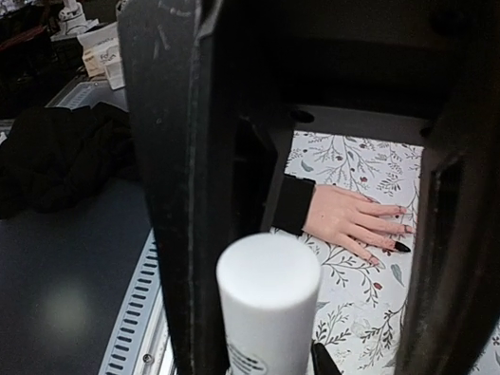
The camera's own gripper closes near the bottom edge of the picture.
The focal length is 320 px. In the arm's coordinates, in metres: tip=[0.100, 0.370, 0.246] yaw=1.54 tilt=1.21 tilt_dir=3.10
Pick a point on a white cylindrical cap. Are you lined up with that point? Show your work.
White cylindrical cap: pixel (268, 273)
Where the gripper would land if lowered vertically: (269, 357)
Gap right in the picture: about -0.001 m
Gap up in the picture: about -0.005 m (measured in the arm's xy plane; from this camera angle, the point appears above the landing spot)
Picture right, in the arm's axes = (cos(yaw), sin(yaw)) = (cos(1.54), sin(1.54)) = (0.031, 1.000)
Picture up, in the arm's axes = (-sin(yaw), cos(yaw)) = (-1.000, 0.031)
Move = gap right * picture right + gap up * picture up = -0.001 * (0.031, 1.000) + (-0.005) * (-1.000, 0.031) = (0.005, -0.001) m
Goal = tip + move = (0.100, 0.370) + (0.005, -0.001) = (0.105, 0.369) m
Distance to move = sqrt(0.005^2 + (-0.001)^2) = 0.005 m
Lined up (within 0.02 m)? 0.005 < 0.02, so yes
